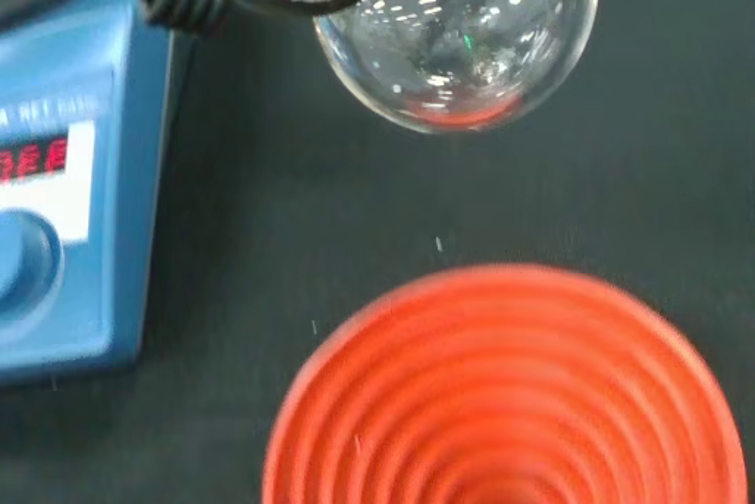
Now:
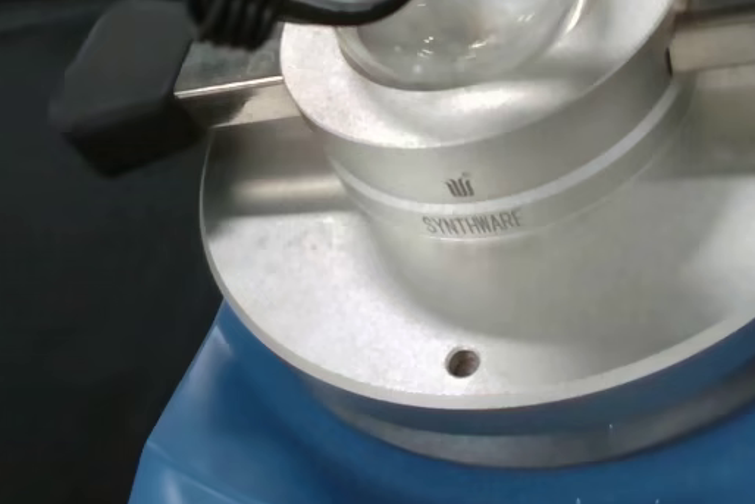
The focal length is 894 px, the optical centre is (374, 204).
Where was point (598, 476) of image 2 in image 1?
out of view
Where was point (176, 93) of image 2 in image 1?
out of view
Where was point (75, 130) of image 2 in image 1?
out of view
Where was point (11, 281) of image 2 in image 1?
out of view
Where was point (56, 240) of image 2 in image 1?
out of view
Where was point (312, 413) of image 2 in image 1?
out of view
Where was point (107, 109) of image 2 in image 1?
out of view
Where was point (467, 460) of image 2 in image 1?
out of view
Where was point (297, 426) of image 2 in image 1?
out of view
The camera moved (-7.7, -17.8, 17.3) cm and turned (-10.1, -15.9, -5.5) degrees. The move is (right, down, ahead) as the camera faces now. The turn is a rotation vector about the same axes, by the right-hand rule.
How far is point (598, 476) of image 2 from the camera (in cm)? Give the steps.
Match in image 1: out of view, so can't triangulate
Depth ≈ 16.4 cm
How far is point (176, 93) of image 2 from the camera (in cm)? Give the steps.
Match in image 1: out of view, so can't triangulate
Depth ≈ 18.9 cm
